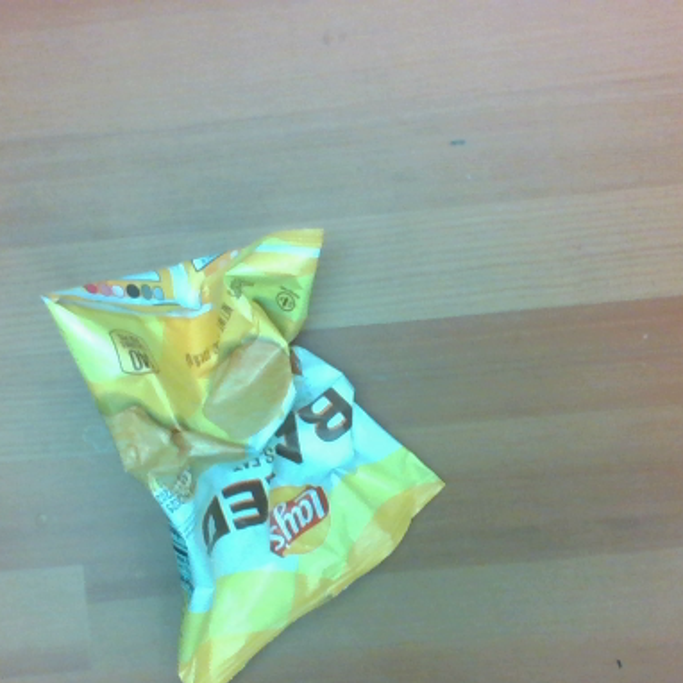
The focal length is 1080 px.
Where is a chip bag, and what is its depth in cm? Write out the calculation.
Pixel: (285, 492)
Opposite edges: (196, 260), (319, 603)
Span in the image = √((319 − 196)² + (603 − 260)²) = 364 px
Actual span ≈ 13.2 cm
Depth = focal length × actual span ÷ span in the image = 1080 × 13.2 ÷ 364 = 39.2 cm
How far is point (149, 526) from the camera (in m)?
0.42
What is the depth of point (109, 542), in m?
0.42
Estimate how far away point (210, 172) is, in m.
0.41
